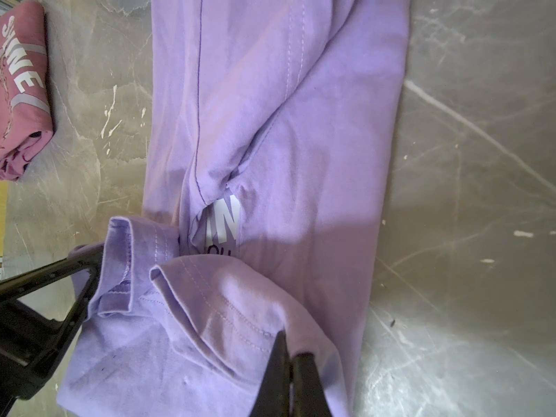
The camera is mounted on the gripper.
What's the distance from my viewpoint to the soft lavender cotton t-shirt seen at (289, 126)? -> 14 cm
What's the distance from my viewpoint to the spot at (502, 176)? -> 11 cm
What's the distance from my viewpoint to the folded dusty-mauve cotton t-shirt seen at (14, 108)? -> 35 cm
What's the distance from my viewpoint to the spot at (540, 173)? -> 10 cm
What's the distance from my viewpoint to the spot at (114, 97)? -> 29 cm
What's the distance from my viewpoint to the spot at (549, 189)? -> 10 cm
